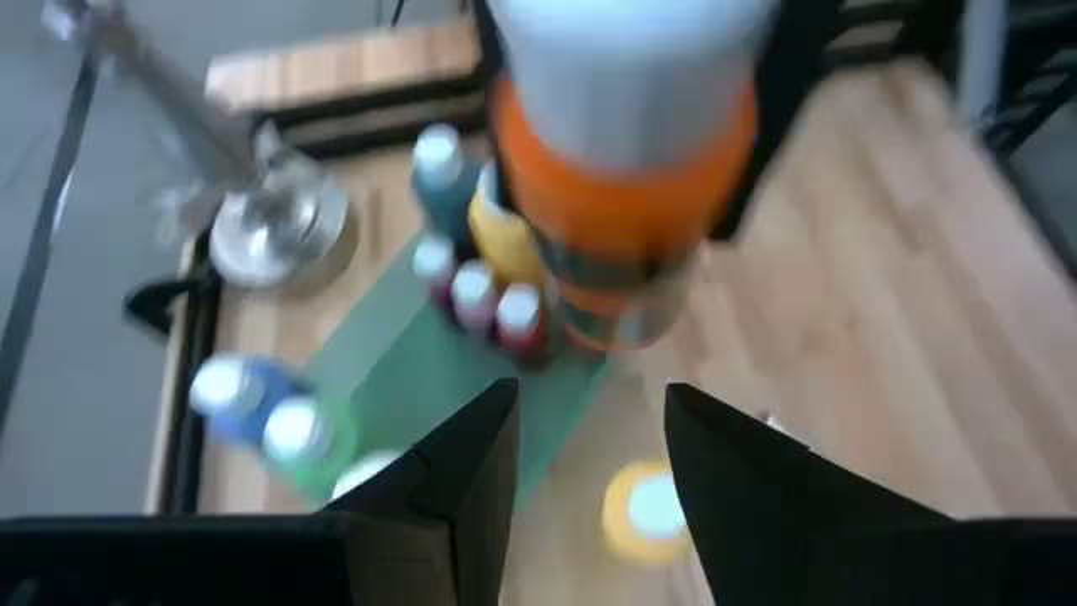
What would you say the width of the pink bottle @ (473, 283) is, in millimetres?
29 mm.
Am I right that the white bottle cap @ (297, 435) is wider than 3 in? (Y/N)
N.
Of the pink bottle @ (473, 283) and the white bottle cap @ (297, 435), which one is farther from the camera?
The pink bottle.
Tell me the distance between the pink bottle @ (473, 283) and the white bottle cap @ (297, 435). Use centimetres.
15.0 cm.
